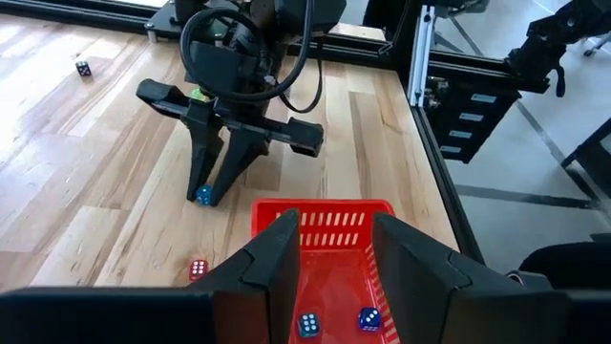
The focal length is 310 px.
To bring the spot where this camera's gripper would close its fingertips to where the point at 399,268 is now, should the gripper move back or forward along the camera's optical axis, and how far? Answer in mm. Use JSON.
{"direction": "back", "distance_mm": 29}

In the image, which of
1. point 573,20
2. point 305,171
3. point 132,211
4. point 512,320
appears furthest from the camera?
point 573,20

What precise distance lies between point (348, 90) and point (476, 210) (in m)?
1.342

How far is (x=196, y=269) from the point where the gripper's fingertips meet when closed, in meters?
0.174

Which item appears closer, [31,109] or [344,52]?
[31,109]

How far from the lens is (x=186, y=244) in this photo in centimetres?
26.9

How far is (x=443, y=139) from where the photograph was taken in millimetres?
651

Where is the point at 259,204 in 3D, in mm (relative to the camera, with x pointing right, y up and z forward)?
(-37, -23, 239)

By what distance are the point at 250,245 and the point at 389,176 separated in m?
0.308

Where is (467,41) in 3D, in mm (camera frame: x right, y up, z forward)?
(1543, 1282, 2961)

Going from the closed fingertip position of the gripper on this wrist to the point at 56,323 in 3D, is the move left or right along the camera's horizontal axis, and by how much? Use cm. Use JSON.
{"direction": "left", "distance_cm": 4.0}

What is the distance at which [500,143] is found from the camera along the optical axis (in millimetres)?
1972

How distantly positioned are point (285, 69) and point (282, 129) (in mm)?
264

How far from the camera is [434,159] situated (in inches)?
15.77

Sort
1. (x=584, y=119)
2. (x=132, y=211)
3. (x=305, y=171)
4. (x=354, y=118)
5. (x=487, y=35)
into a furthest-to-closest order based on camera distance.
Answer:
(x=487, y=35) > (x=584, y=119) > (x=354, y=118) > (x=305, y=171) > (x=132, y=211)

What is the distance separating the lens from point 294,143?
27.3 cm

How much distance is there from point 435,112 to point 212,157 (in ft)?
1.541

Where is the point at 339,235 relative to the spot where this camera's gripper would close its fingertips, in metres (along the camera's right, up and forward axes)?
(0.018, -0.035, 0.164)

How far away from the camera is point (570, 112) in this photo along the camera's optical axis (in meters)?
2.410

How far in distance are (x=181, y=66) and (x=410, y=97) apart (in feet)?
1.166

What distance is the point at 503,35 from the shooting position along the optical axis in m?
2.795

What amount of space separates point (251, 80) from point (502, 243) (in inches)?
60.88

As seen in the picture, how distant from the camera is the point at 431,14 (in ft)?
1.526

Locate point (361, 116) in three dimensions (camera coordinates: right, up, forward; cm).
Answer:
(7.7, 8.3, 44.3)

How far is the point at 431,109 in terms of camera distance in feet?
1.987

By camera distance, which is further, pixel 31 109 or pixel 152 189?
pixel 31 109

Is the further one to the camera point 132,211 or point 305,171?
point 305,171
